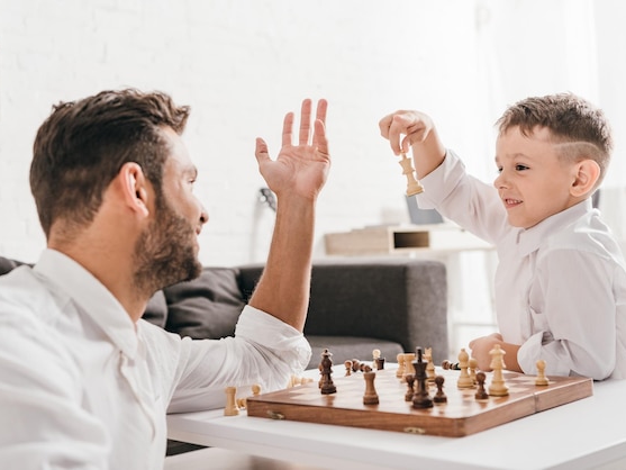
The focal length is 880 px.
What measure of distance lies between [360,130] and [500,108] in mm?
1117

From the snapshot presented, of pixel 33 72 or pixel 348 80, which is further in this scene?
pixel 348 80

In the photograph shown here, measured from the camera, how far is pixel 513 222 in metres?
1.86

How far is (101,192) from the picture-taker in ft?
3.88

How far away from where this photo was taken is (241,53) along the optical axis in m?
4.58

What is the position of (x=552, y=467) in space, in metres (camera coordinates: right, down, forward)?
(0.26, 0.26, 0.97)

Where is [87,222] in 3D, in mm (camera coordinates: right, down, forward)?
(-303, -17, 1181)

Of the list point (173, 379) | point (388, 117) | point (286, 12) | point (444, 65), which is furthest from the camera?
point (444, 65)

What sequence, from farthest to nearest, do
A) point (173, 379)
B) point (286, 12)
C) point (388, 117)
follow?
point (286, 12), point (388, 117), point (173, 379)

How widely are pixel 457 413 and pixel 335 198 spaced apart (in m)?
3.84

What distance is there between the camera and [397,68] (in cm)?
544

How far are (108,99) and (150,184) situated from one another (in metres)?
0.13

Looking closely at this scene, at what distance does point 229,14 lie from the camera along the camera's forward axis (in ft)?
14.9

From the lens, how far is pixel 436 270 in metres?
3.68

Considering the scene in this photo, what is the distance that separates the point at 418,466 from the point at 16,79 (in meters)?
3.20

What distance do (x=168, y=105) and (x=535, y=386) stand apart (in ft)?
2.34

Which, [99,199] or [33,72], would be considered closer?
[99,199]

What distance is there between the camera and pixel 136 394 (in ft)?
3.84

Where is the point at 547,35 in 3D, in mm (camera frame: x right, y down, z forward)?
(1440, -1223, 5405)

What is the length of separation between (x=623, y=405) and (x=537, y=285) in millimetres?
411

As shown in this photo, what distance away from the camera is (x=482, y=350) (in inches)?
66.8

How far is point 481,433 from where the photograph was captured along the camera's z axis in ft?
3.76

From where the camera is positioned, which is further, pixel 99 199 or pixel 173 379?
pixel 173 379
